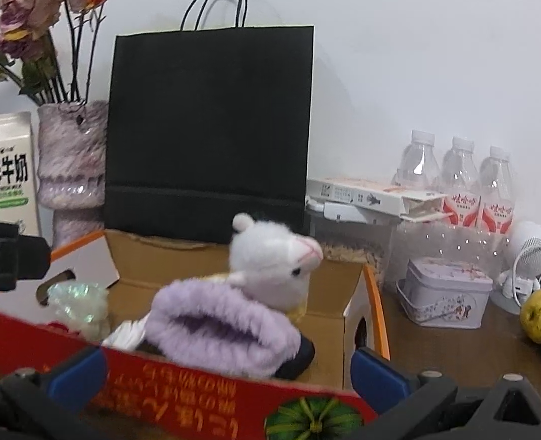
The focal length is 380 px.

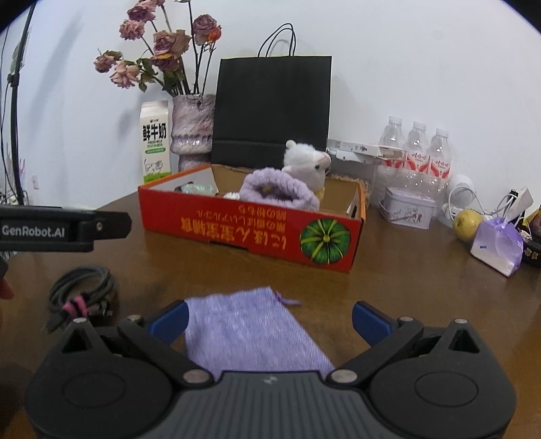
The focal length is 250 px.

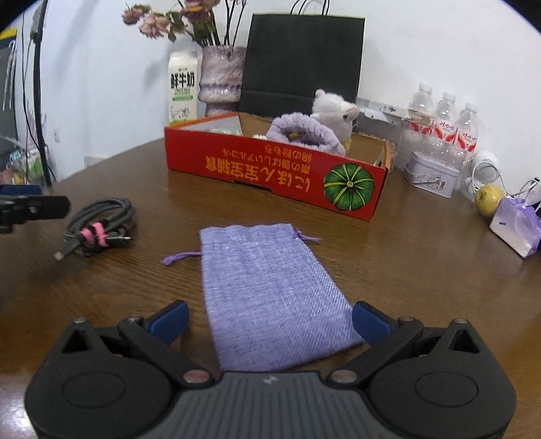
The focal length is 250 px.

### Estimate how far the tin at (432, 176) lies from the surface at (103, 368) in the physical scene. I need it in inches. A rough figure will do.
22 in.

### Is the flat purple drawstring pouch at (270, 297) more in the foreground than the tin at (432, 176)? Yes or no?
Yes.

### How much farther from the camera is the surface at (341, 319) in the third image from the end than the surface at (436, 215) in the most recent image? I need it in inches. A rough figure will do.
3 in.

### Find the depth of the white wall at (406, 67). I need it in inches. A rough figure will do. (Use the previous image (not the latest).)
17 in.

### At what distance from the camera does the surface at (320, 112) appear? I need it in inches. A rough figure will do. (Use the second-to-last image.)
18 in.

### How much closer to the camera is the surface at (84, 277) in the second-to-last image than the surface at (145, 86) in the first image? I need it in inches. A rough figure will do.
7 in.

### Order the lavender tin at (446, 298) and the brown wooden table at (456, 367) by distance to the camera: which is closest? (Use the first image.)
The brown wooden table.

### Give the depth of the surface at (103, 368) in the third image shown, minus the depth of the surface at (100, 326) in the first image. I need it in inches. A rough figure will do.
-11 in.

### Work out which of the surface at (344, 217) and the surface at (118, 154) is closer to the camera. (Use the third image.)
The surface at (344, 217).

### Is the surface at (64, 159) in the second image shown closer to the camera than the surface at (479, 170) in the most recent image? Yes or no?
No.

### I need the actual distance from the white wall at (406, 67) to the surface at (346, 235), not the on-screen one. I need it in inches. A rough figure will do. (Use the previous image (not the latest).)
20 in.

